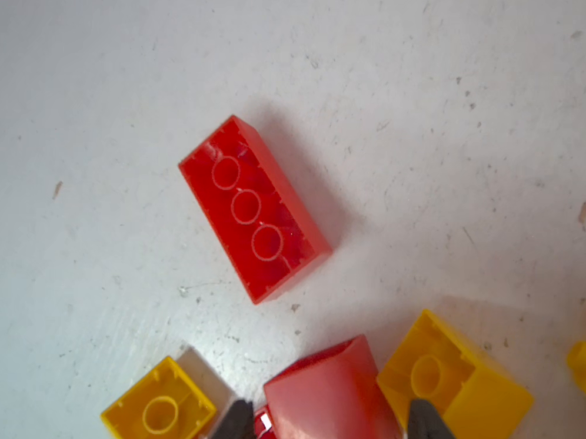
**How far ahead along the tool axis is the red sloped brick at [332, 426] from the TCP?
A. 20 mm
B. 31 mm**
A.

**What about the flat red brick at [256, 209], within 41 mm of the jaw tips?
A. Yes
B. No**
B.

**What left/right and up/down correction puts the red sloped brick at [332, 426] dead ahead of the jaws?
A. right: 4 mm; up: 30 mm
B. right: 4 mm; down: 30 mm**
B.

